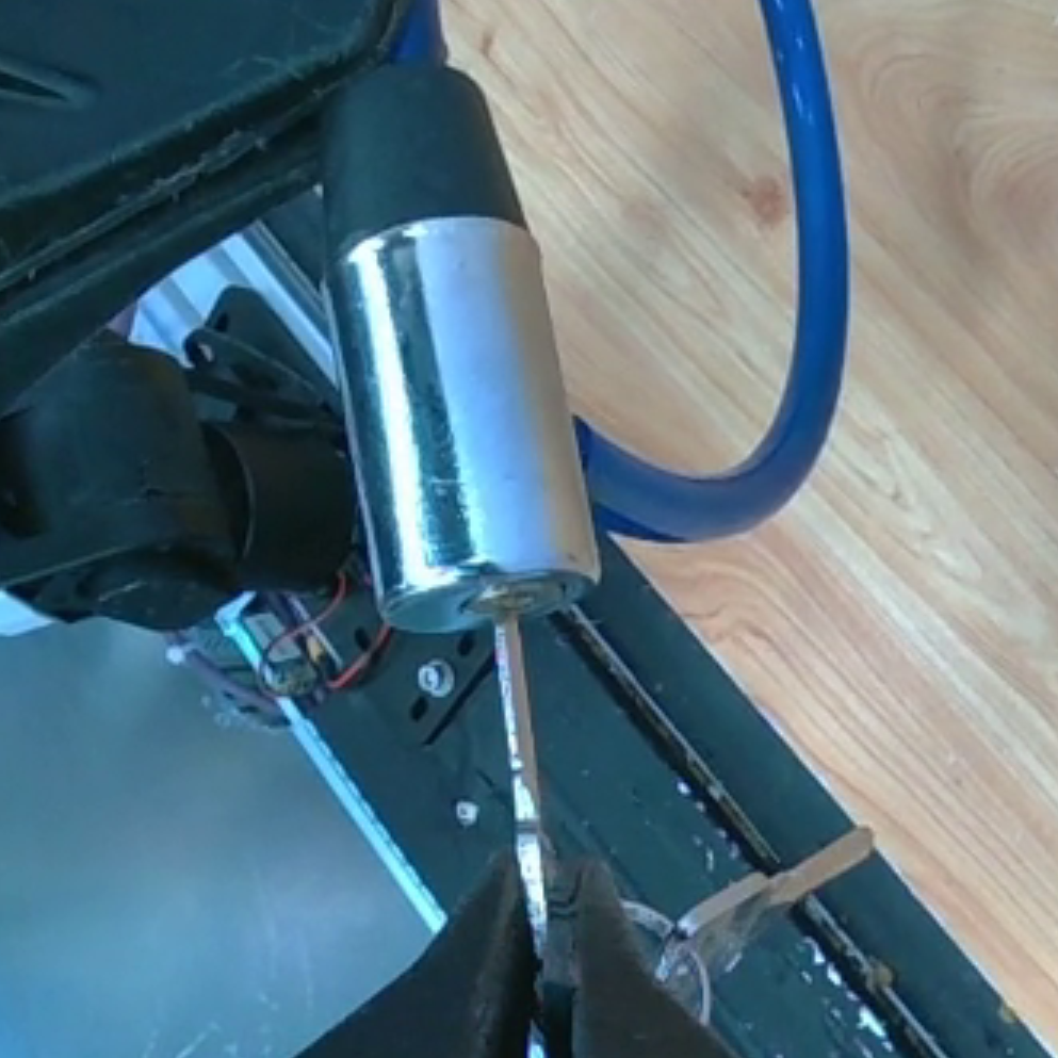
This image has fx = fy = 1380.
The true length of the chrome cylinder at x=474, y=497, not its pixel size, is 43 millimeters.
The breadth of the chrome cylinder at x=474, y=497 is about 23 millimeters.
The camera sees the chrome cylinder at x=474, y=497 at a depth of 142 millimeters.
